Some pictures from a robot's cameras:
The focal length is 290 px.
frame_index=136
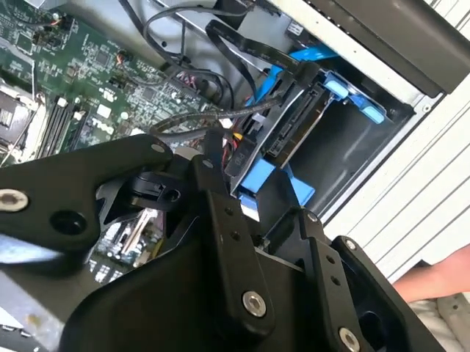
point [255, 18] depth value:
0.223 metres
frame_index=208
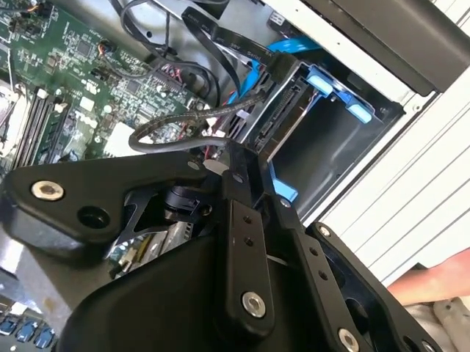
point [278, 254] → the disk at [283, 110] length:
0.114 metres
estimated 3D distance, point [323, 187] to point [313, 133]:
0.074 metres
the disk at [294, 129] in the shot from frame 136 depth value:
0.210 metres
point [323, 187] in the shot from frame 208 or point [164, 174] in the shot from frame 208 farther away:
point [323, 187] in the shot from frame 208
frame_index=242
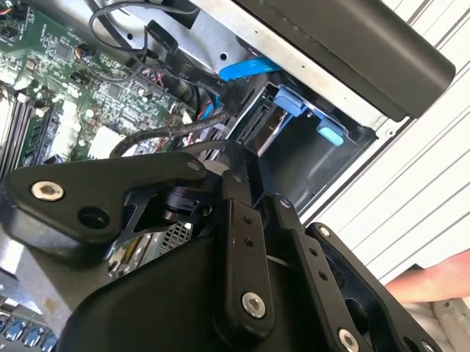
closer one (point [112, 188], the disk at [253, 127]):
point [112, 188]
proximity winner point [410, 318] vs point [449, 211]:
point [410, 318]
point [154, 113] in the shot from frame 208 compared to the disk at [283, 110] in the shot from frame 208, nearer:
the disk at [283, 110] in the shot from frame 208
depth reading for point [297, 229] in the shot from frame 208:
0.108 metres
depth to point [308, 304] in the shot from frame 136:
0.081 metres
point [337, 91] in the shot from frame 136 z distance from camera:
0.188 metres
